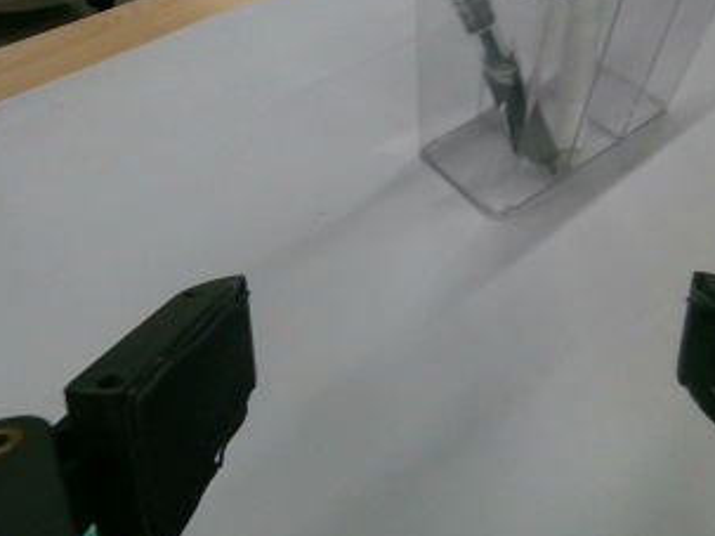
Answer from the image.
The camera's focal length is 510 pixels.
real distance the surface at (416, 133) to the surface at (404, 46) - 7.7 cm.
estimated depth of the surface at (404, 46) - 30.3 cm.
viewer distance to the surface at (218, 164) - 26.0 cm.
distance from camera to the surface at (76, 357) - 20.7 cm.
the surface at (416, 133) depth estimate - 26.0 cm.
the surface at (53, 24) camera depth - 153.8 cm.
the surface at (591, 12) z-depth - 15.8 cm.
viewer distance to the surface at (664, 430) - 16.5 cm.
